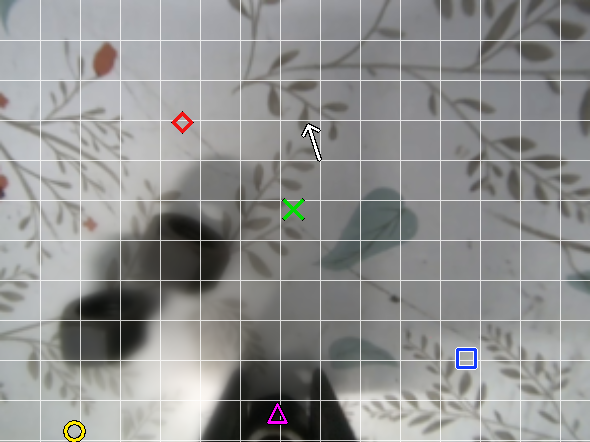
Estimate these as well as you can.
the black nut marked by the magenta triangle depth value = 8 cm
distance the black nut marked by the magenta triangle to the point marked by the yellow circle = 8 cm
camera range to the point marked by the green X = 9 cm
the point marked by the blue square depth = 10 cm
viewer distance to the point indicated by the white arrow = 8 cm
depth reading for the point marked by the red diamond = 8 cm
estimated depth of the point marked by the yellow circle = 10 cm
